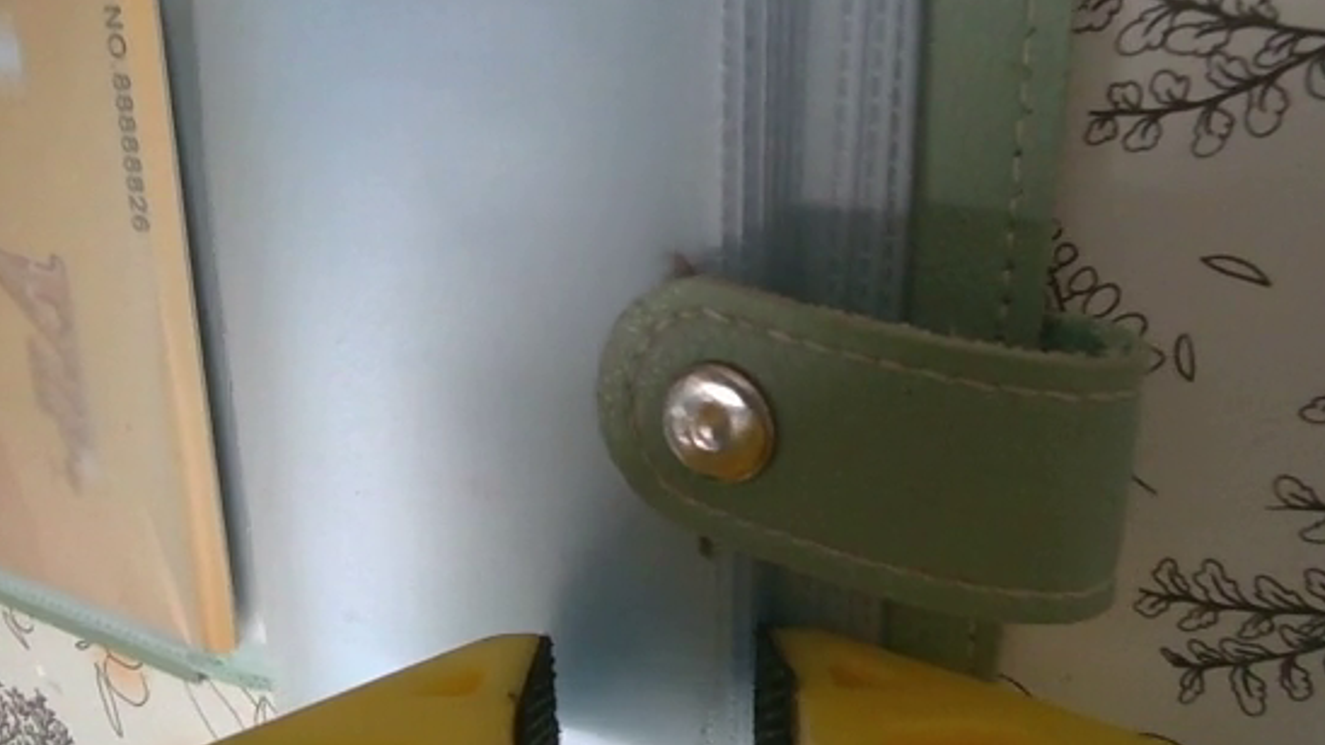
what length is the green strap located at (944, 472)
No need to be exact.

0.04 metres

distance from camera to the green strap located at (944, 472)?
(1) 0.03 metres (2) 0.07 metres

2

Could you estimate how far the tan card located at (20, 66) is from the camera?
(1) 0.16 metres (2) 0.11 metres

2

